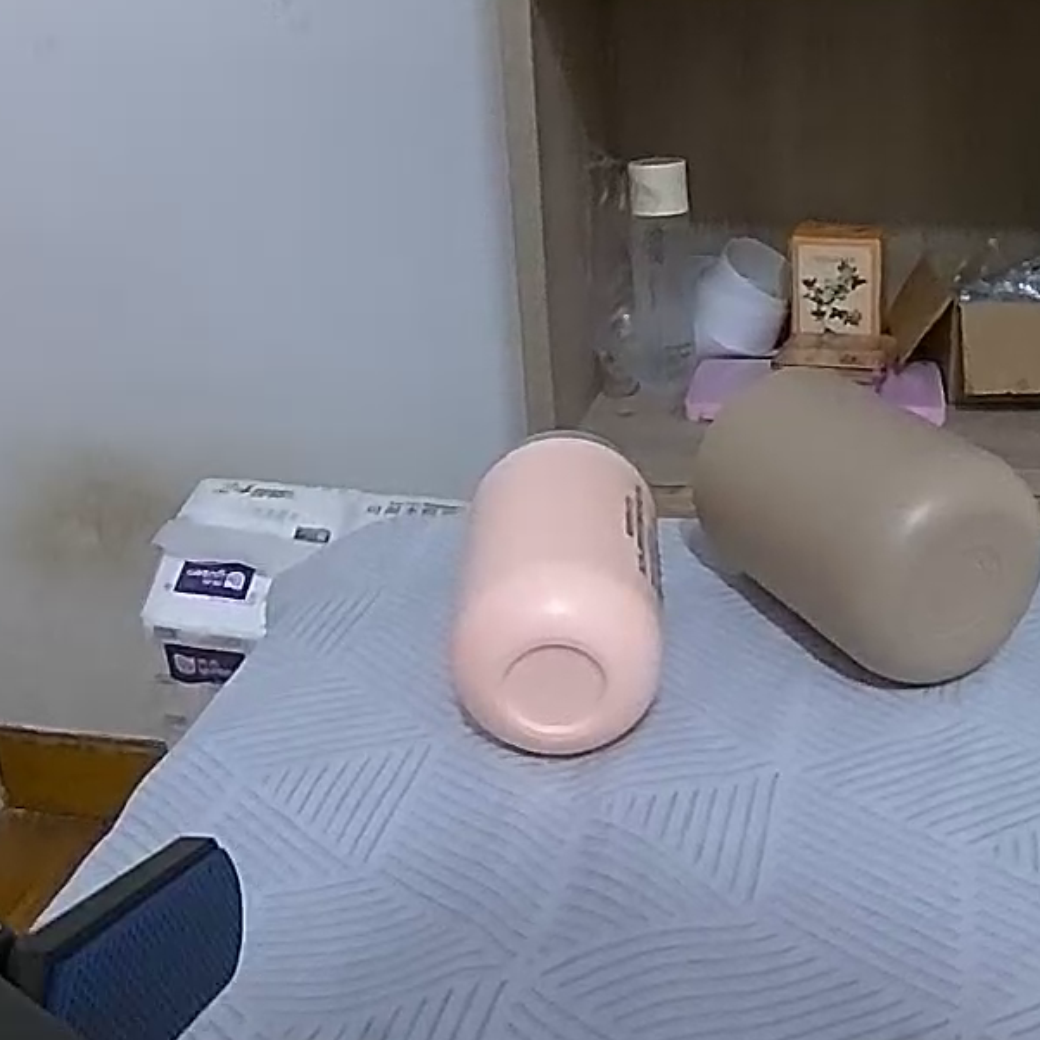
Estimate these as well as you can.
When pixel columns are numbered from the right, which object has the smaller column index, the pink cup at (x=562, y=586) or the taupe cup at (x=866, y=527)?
The taupe cup.

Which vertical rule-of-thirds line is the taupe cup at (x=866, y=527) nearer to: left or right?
Right.

